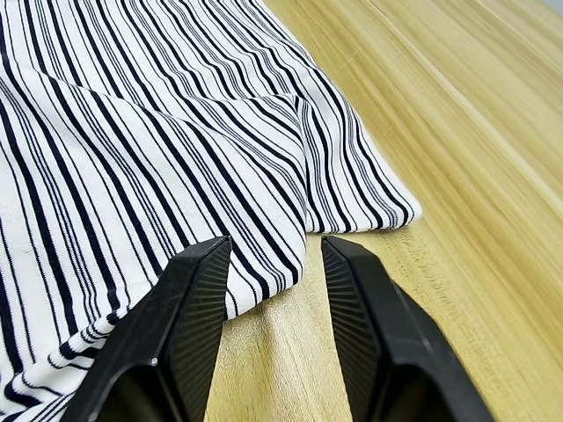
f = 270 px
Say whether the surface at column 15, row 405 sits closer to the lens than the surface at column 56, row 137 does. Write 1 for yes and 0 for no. 1
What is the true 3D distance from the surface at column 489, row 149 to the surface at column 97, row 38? 34.0 cm.
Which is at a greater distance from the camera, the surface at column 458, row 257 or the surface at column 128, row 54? The surface at column 128, row 54.
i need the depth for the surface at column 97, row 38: 20.3 cm.
